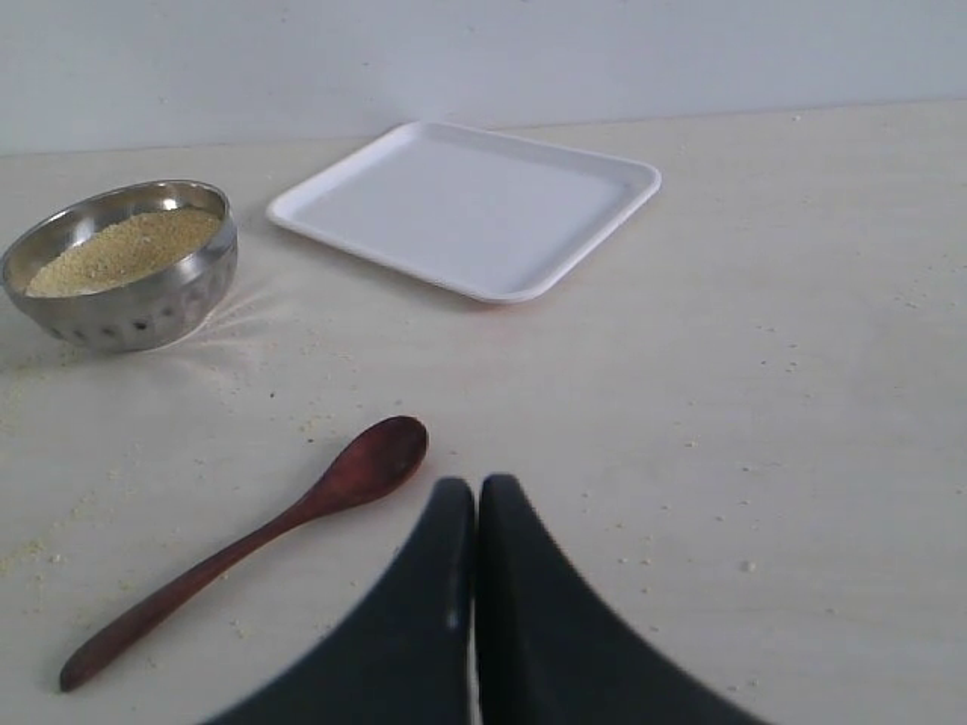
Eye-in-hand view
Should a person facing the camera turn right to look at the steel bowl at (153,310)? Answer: Yes.
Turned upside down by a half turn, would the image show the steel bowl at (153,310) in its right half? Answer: Yes.
